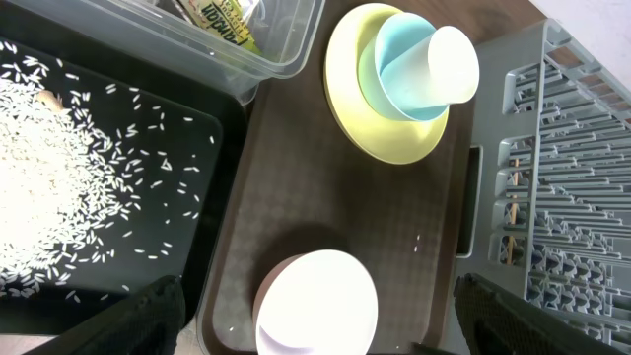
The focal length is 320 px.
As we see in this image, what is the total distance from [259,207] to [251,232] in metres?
0.024

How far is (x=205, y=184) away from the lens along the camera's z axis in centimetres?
27.7

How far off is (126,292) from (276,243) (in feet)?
0.416

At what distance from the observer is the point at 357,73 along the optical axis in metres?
0.358

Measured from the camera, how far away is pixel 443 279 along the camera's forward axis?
1.336ft

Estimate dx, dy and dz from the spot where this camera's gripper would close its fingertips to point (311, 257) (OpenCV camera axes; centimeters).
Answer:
(-0.5, 3.6, 18.6)

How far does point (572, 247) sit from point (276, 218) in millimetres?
519

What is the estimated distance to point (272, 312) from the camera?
0.970 feet

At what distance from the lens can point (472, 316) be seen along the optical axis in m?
0.084

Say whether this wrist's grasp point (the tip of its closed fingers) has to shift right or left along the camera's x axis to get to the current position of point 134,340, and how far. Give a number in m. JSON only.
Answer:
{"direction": "left", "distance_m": 0.042}

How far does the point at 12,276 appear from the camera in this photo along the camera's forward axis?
0.699 feet

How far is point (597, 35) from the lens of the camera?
62.0 cm

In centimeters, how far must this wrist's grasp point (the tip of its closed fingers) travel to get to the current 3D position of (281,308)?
22.7

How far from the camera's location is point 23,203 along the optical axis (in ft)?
0.712

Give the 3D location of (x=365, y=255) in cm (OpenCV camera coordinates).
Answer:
(5.2, 8.6, 35.7)

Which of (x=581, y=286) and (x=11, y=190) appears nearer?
(x=11, y=190)

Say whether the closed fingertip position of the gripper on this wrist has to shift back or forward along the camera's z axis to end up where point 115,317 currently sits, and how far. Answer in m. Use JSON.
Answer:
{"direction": "back", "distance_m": 0.026}

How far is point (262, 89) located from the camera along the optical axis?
1.001 feet

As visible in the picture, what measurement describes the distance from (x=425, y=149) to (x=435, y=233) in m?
0.110

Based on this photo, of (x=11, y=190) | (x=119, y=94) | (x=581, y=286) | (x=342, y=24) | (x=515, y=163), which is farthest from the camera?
(x=581, y=286)

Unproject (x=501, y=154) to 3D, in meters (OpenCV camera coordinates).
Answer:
(0.232, -0.030, 0.403)

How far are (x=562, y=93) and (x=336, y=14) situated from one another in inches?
16.03

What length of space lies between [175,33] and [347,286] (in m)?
0.254

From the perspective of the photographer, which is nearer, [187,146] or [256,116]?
[187,146]

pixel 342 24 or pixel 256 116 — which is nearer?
pixel 256 116

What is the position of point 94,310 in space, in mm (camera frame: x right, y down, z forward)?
(-165, 97, 234)

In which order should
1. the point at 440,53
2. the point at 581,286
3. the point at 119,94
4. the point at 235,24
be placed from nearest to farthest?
the point at 119,94 → the point at 235,24 → the point at 440,53 → the point at 581,286
